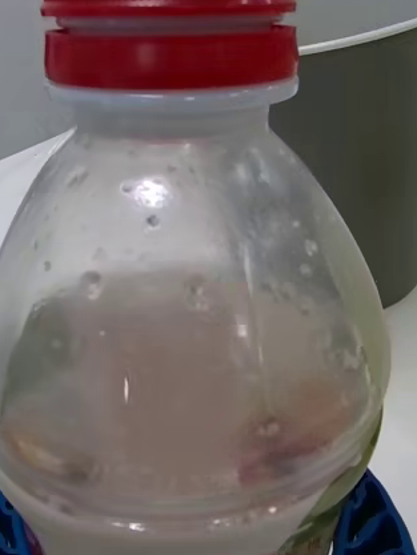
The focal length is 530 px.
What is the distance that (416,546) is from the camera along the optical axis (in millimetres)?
299

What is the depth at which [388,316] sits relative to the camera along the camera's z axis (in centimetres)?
44.1

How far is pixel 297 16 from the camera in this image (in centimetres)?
45.5

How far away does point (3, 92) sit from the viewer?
3.708ft

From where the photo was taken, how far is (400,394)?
1.245 ft

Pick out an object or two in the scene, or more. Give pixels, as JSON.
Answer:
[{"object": "bottle", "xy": [179, 362]}]

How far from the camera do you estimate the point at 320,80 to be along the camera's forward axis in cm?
30.3

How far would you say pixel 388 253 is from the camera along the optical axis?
1.345ft

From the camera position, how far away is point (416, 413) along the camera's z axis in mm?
365
